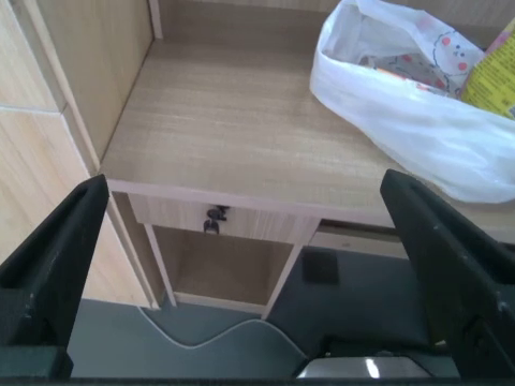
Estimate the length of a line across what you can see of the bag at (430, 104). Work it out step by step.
True size ≈ 18.7 cm
Edge pixels: (390, 156), (476, 47)
Size in the image = √((476 − 390)² + (156 − 47)²) = 139 px
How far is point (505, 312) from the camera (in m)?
0.072
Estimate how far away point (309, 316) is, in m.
1.039
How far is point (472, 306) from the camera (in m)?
0.082
